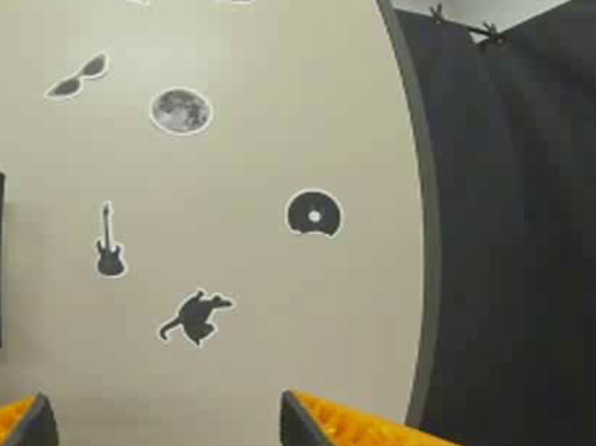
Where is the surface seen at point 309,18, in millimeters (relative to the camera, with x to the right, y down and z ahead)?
(20, -189, 350)

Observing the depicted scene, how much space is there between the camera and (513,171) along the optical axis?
3.859ft

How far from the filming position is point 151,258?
27.4cm

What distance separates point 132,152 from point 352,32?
8.72 inches

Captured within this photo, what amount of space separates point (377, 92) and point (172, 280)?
0.230m

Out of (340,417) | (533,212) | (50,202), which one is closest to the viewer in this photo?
(340,417)

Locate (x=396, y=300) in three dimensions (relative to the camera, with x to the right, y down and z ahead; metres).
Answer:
(0.076, 0.064, 0.340)

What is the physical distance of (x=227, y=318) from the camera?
289mm

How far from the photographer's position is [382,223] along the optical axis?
34.4cm

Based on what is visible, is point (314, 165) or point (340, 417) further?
point (314, 165)

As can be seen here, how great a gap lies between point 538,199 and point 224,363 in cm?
106.6

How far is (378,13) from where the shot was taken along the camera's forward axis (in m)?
0.380

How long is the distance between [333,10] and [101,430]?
405 mm

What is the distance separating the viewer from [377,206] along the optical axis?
344 millimetres

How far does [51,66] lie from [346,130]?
0.218 metres

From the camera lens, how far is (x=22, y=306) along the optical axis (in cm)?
23.7

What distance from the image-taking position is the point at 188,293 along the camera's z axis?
0.920 ft

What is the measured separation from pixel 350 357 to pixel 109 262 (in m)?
0.184

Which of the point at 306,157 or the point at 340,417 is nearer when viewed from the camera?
the point at 340,417

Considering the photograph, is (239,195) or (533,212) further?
(533,212)

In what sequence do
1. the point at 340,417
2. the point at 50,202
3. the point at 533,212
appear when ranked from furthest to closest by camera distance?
the point at 533,212, the point at 50,202, the point at 340,417

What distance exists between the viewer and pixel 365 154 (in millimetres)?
347

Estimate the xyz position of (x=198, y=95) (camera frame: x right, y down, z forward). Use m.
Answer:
(-0.065, -0.100, 0.302)
